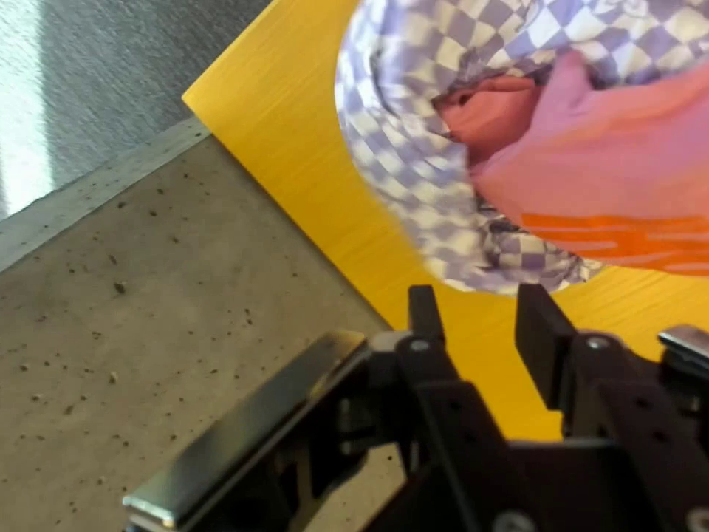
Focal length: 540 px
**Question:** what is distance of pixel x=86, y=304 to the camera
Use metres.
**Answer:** 0.259m

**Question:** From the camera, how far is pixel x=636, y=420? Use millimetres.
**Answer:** 90mm

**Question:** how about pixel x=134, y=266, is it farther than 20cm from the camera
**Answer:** yep

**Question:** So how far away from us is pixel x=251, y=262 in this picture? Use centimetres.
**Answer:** 36.1cm

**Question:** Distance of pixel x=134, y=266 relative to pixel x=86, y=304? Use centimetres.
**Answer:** 3.7cm

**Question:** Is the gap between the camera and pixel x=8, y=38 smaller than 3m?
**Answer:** yep

